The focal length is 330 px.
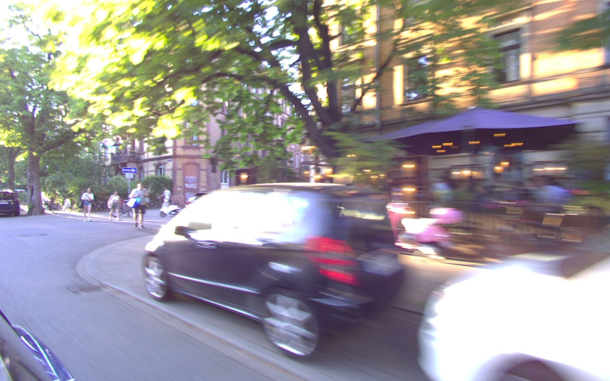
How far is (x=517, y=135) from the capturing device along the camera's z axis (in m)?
10.3

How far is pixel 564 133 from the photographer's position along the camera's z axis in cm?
902

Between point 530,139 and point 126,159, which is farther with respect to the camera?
point 126,159

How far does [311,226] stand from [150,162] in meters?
31.0

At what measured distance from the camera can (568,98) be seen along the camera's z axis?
436 inches

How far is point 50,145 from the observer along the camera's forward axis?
68.8 feet

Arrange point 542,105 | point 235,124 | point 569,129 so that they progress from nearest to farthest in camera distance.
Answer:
point 569,129
point 542,105
point 235,124

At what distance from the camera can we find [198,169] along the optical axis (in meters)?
29.2

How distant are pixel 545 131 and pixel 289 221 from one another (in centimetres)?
858

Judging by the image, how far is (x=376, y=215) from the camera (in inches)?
128

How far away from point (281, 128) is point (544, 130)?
953 cm

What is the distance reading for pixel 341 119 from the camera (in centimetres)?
1153

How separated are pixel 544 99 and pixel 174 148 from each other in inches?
1034

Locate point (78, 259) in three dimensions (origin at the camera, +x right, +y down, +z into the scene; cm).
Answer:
(-529, 156, 757)

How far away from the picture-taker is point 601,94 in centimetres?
1055

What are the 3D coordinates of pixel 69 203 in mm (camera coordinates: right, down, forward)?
(-18179, 975, 25081)

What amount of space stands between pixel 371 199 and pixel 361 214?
0.33 m

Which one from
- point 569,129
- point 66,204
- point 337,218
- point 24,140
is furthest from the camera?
point 66,204

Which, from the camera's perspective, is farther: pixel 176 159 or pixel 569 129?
pixel 176 159

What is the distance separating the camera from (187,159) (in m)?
29.0

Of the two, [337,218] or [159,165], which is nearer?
[337,218]

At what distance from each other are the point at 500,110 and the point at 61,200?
1223 inches

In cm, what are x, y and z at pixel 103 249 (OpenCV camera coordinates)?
(-558, 158, 899)
